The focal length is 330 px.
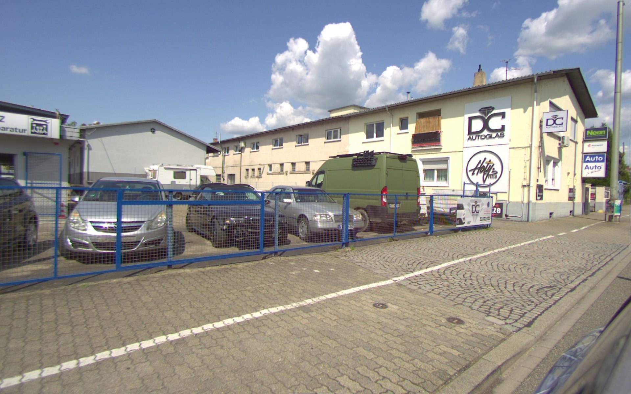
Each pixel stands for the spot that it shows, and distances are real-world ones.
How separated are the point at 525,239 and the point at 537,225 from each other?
608 centimetres

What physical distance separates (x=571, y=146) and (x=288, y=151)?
22593 millimetres

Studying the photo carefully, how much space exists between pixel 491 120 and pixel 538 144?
2.70 meters

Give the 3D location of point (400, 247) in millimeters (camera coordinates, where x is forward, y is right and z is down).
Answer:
(8013, 2181, 1283)

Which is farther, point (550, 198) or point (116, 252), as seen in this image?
point (550, 198)

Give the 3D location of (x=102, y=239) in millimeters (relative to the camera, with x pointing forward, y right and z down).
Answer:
(5187, -3315, 712)

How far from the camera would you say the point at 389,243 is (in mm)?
8649

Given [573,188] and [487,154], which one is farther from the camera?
[573,188]

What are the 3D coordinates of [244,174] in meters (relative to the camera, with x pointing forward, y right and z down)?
(39.84, -8.24, -2.25)

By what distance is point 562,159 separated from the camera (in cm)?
1952

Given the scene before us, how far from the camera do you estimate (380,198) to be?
10180 mm

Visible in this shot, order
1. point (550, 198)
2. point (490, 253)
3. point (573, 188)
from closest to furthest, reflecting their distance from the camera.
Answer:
point (490, 253), point (550, 198), point (573, 188)

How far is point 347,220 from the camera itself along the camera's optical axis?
25.2ft

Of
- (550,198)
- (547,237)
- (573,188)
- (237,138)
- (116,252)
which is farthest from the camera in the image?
(237,138)

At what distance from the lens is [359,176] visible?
431 inches

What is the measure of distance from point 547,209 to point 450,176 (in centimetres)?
527

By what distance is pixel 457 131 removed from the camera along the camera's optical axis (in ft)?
65.1

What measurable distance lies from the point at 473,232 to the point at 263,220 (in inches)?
324

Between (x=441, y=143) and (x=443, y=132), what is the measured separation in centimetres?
70

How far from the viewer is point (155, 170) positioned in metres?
25.4

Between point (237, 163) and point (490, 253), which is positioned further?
point (237, 163)

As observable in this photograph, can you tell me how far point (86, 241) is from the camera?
17.0 feet

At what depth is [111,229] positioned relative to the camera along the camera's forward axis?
18.0 ft
